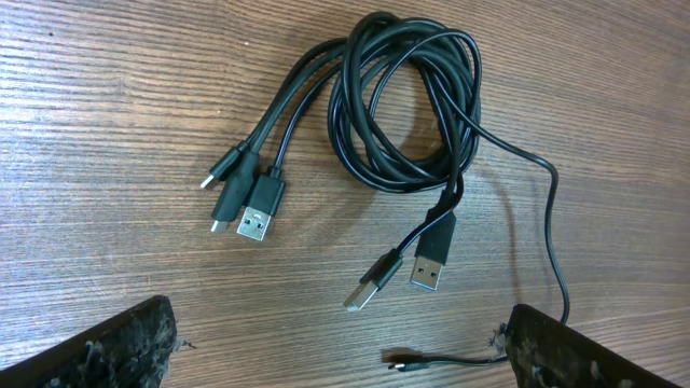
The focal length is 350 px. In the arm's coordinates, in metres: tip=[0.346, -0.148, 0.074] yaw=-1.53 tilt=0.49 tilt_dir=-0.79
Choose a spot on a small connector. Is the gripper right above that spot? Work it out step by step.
Small connector: pixel (262, 204)
Where the gripper would land: (280, 239)
Offset right in the image ≈ -0.009 m
Offset up in the image ≈ 0.020 m
Image right, in the arm's axes = (cos(yaw), sin(yaw)) = (cos(-1.53), sin(-1.53)) = (0.041, -0.999)
Image up, in the arm's axes = (-sin(yaw), cos(yaw)) = (0.999, 0.041)
Move = offset right × image right + offset up × image up = -0.009 × (0.041, -0.999) + 0.020 × (0.999, 0.041) = (0.020, 0.010) m
Target = tip + move = (0.346, -0.148) + (0.020, 0.010) = (0.366, -0.138) m
Length of the move = √(0.020² + 0.010²) = 0.022 m
Lined up (within 0.02 m)? 0.022 ≥ 0.02, so no
